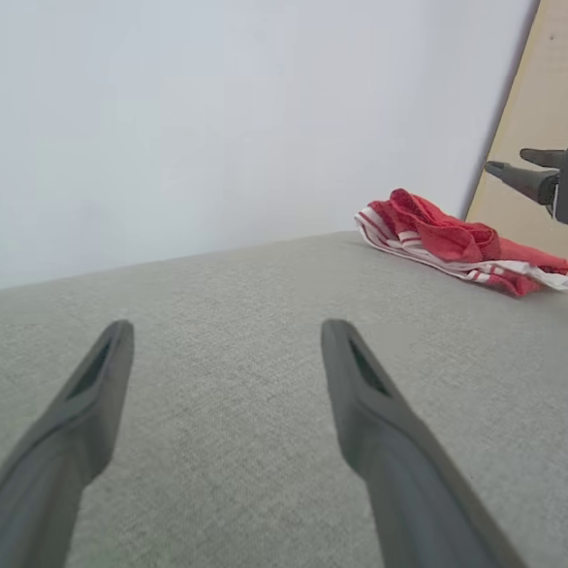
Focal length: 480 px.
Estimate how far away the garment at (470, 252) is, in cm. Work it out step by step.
Actual size ~ 19.9 cm
Opposite edges: (365, 208), (557, 289)
Size in pixels = sqrt((557 - 365)**2 + (289 - 208)**2) = 208 px
Depth = focal length * actual size / size in pixels = 480 * 19.9 / 208 = 45.9 cm
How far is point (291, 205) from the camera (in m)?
0.669
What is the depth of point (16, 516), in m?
0.062
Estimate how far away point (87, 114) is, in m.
0.451
